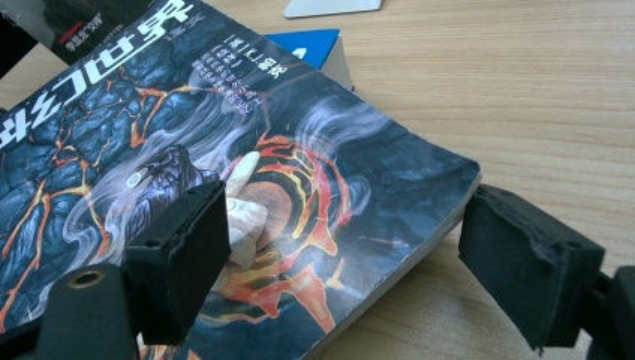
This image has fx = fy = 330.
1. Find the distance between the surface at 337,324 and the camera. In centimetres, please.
The surface at 337,324 sits 7.7 cm from the camera.
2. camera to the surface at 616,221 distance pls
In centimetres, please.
From where the picture was taken, the surface at 616,221 is about 11.5 cm away.
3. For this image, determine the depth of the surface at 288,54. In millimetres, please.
The distance between the lens and the surface at 288,54 is 145 mm.
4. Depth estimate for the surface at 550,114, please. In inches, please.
The camera is separated from the surface at 550,114 by 5.6 in.
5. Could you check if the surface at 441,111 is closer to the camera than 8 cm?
No
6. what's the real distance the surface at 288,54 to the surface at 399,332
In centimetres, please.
The surface at 288,54 and the surface at 399,332 are 12.3 cm apart.
